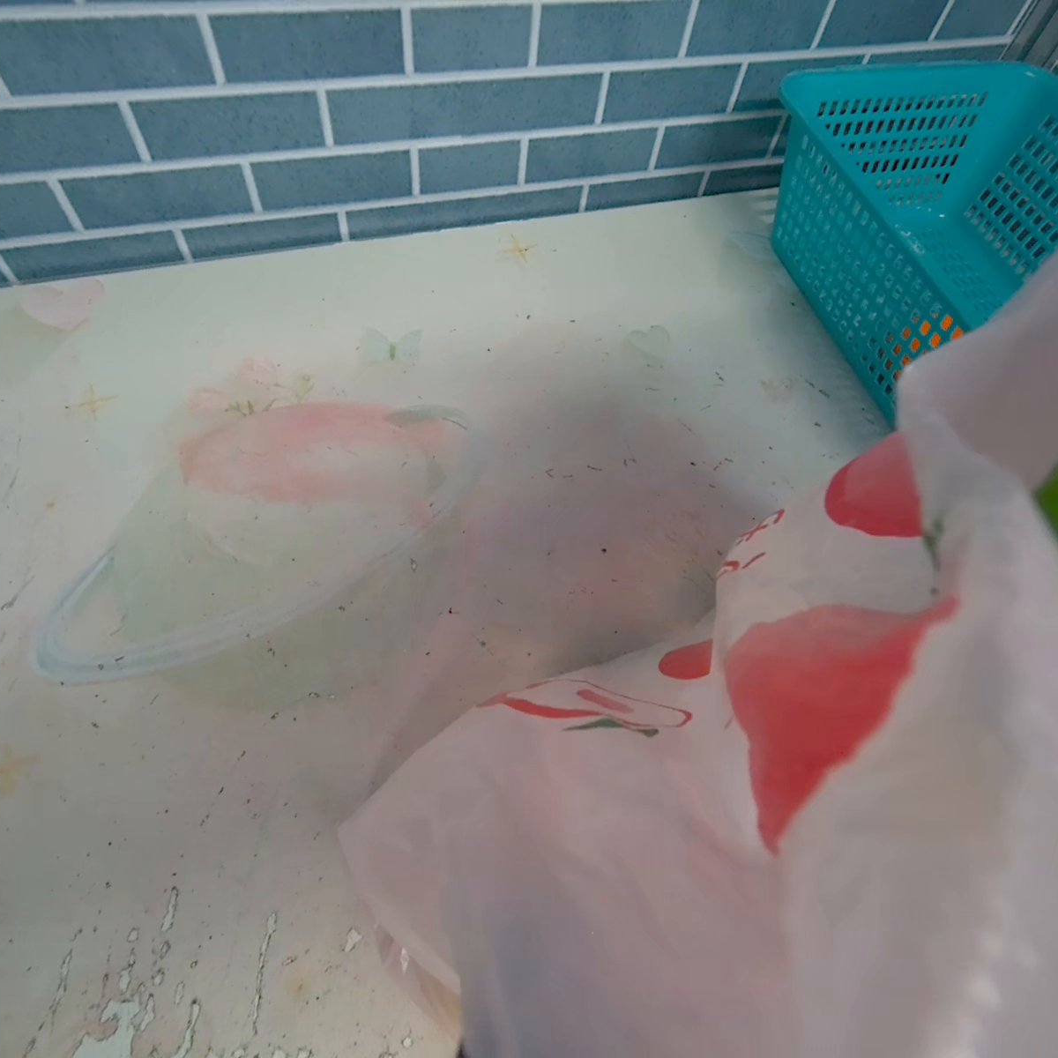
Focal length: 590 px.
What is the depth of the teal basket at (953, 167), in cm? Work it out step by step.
Physical span ≈ 26.2 cm
Edges: (798, 285), (1035, 68)
Span in pixels = √((1035 − 798)² + (285 − 68)²) = 321 px
Distance = focal length × physical span / span in pixels = 590 × 26.2 / 321 = 48.2 cm
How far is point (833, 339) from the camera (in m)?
0.472
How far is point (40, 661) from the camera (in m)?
0.311
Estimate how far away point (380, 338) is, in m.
0.429
